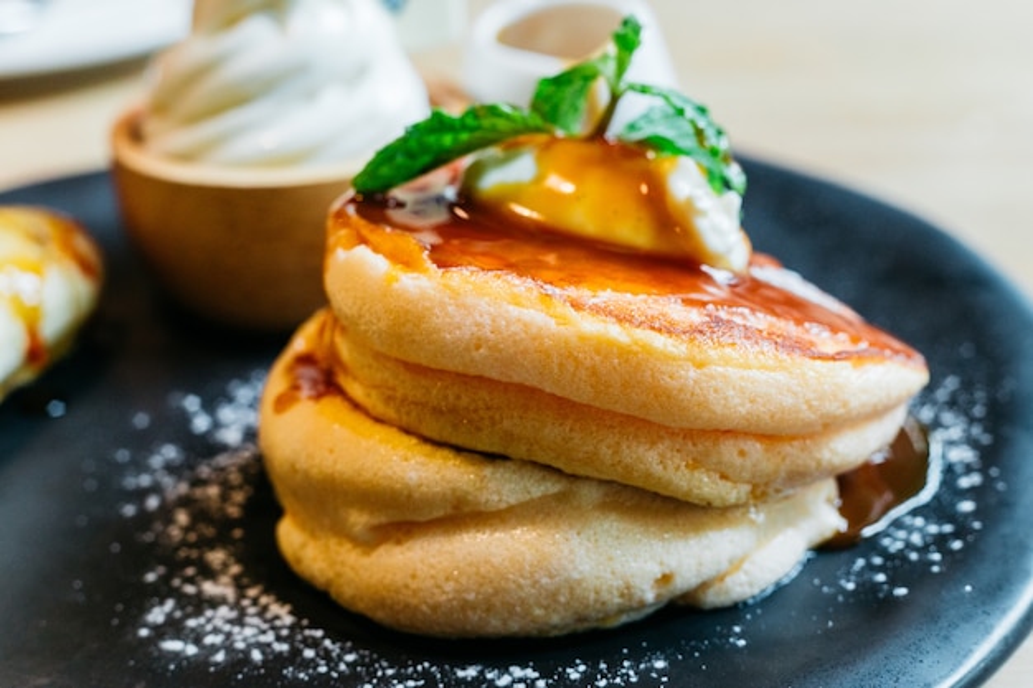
camera range to the wooden bowl: 0.383 m
distance from camera to the top pancake near column 608, row 325: 0.283 m
the top pancake near column 608, row 325 → the bottom pancake near column 497, row 525 length: 0.039 m
depth to the pancake stack: 0.289 m
lens-to-mint sprig distance: 0.318 m
